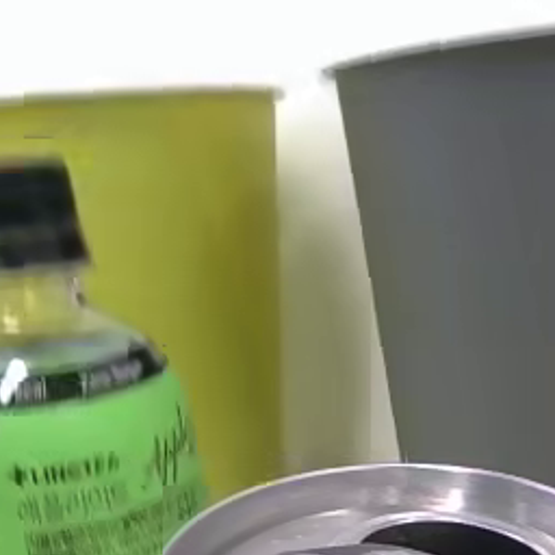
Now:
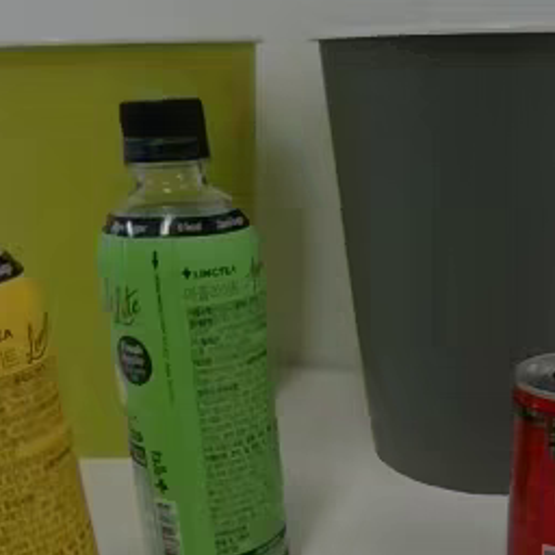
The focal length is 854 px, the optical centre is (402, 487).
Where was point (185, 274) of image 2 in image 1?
[16, 477]
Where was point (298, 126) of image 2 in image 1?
[345, 205]
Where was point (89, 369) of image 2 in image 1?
hidden
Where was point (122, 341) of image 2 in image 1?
out of view
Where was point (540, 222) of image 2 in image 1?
out of view
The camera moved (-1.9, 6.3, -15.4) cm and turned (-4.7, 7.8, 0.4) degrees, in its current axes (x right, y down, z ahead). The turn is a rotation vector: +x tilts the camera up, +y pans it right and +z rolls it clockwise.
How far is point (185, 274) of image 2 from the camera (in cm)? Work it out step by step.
Match in image 1: (16, 477)
Lens distortion: small
With the camera's turn undone = (16, 477) rotated by (4.7, -7.8, -0.4) degrees = (-137, 406)
Parallax in x = -137 − 185 = -322 px
Pixels from centre = -137 − 402 = -539 px
Depth = (focal length × move right − pixels from centre × move ahead) / parallax = (854 × (-1.9) − (-539) × (-15.4)) / (-322) = (-1622.6 − 8300.6) / (-322) = -9923.2 / (-322) = 30.8 cm
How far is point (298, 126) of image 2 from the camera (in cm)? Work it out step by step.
Match in image 1: (345, 205)
Lens distortion: small
With the camera's turn undone = (345, 205) rotated by (4.7, -7.8, -0.4) degrees = (220, 119)
Parallax in x = 220 − 298 = -78 px
Pixels from centre = 220 − 402 = -182 px
Depth = (focal length × move right − pixels from centre × move ahead) / parallax = (854 × (-1.9) − (-182) × (-15.4)) / (-78) = (-1622.6 − 2802.8) / (-78) = -4425.4 / (-78) = 56.7 cm
